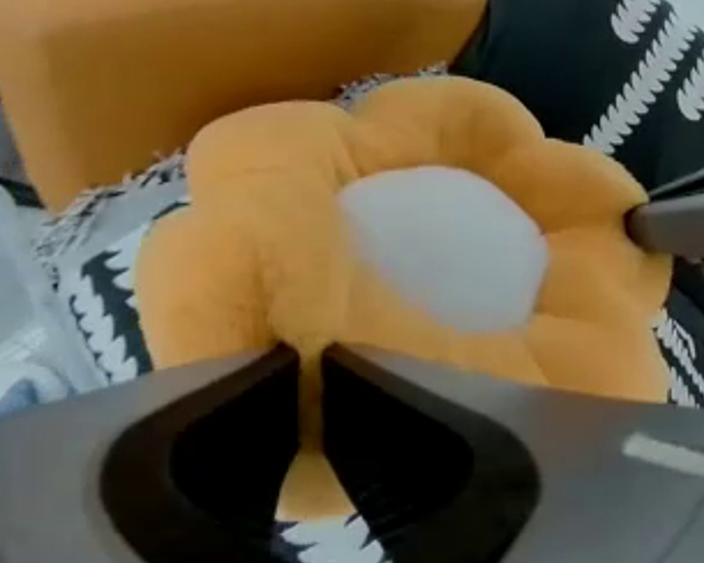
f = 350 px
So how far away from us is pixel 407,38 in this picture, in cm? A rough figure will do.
Pixel 407,38 sits about 31 centimetres away.
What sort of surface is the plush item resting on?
It is resting on a dark fabric with a white pattern.
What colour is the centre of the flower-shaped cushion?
The centre of the cushion is white.
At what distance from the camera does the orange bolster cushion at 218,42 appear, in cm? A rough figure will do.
Approximately 17 centimetres.
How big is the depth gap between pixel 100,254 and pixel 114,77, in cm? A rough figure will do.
It's 7 centimetres deeper.
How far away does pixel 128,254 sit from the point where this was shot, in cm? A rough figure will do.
It's about 20 centimetres away.
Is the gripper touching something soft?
Yes, it is.
